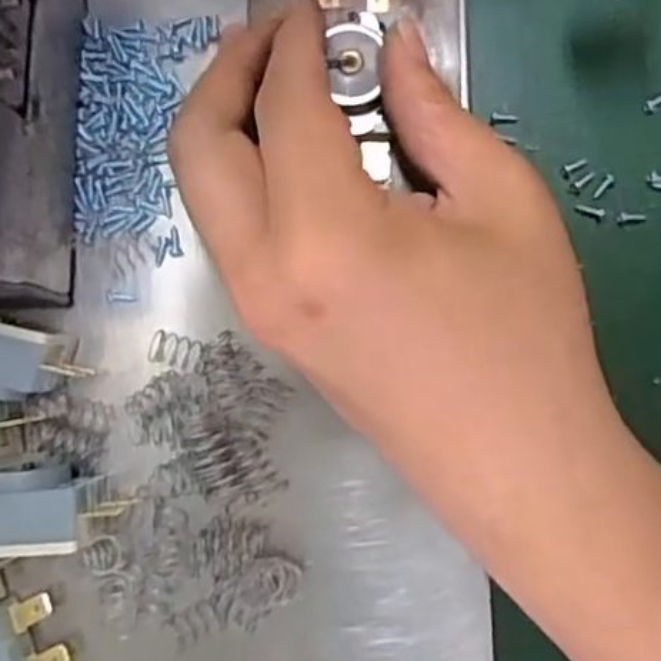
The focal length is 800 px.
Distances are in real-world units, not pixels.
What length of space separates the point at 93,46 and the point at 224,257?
0.117 m

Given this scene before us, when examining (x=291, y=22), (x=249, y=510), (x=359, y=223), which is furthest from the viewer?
(x=249, y=510)

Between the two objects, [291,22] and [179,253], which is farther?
[179,253]

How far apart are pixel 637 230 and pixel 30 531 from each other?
21.2 cm

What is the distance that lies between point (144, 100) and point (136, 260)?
5.3cm

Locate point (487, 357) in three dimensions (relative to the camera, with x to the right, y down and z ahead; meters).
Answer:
(0.036, 0.005, 0.186)

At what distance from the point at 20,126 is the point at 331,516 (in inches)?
5.56

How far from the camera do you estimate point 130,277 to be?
25.5cm

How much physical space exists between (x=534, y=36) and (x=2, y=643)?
0.255 m

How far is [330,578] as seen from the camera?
247 millimetres

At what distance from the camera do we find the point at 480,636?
0.826ft

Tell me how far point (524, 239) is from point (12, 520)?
0.157 metres

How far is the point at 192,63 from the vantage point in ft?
0.840

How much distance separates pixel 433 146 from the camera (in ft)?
0.667

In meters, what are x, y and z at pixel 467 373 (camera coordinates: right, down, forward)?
(0.032, 0.009, 0.187)

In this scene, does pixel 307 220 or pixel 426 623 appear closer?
pixel 307 220

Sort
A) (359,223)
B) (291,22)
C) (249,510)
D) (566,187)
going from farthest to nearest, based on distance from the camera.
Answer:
(566,187), (249,510), (291,22), (359,223)

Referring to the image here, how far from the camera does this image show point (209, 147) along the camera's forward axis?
195 millimetres

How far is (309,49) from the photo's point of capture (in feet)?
0.639

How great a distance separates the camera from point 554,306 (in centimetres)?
18.6

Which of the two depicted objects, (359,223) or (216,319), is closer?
(359,223)

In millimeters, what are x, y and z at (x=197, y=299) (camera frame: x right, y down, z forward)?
(-41, -11, 251)

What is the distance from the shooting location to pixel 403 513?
0.247 meters
